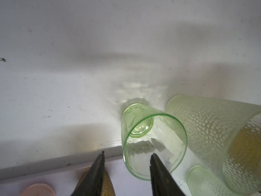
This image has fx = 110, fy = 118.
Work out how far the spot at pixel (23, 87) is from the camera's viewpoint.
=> Approx. 14 cm
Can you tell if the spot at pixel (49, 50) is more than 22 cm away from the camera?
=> Nope
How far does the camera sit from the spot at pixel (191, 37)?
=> Approx. 18 cm
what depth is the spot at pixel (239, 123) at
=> Approx. 9 cm
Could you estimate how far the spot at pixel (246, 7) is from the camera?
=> Approx. 20 cm
